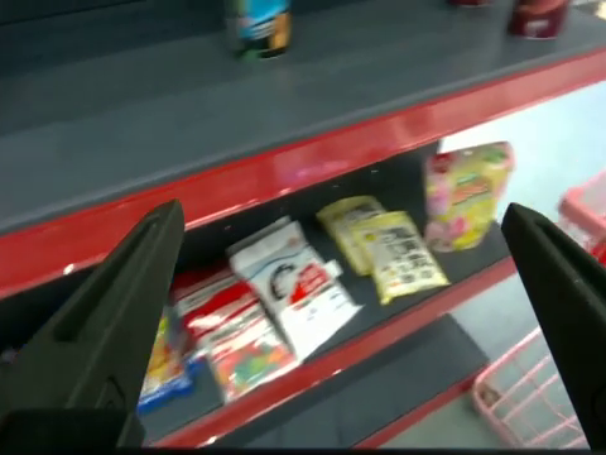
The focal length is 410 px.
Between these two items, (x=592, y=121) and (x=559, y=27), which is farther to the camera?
(x=592, y=121)

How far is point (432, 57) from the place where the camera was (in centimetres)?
45.9

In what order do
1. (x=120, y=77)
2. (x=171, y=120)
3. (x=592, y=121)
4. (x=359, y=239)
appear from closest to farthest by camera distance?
(x=171, y=120), (x=120, y=77), (x=359, y=239), (x=592, y=121)

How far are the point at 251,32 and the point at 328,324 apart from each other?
439mm

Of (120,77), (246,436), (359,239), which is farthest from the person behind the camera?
(246,436)

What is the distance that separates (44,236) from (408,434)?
0.975 meters

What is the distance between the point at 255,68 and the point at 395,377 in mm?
810

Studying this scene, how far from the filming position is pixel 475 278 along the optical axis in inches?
29.17

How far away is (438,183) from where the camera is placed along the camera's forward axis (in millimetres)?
697

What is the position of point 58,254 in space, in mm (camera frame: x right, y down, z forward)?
(-180, 20, 305)

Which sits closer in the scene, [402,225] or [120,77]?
[120,77]

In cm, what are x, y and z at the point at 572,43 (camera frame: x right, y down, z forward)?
(32.0, -21.8, 47.6)

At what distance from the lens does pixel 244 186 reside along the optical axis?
0.347 m

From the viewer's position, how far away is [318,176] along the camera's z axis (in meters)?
0.370

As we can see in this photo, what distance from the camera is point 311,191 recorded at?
822mm

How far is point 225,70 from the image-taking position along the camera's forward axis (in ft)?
1.524

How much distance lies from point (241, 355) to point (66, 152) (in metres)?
0.387

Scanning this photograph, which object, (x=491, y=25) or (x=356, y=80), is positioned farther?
(x=491, y=25)

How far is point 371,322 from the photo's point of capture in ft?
2.228

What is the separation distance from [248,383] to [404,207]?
18.89 inches

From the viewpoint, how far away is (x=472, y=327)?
118.0cm

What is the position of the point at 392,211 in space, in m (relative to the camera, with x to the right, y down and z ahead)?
(0.188, -0.031, 0.857)
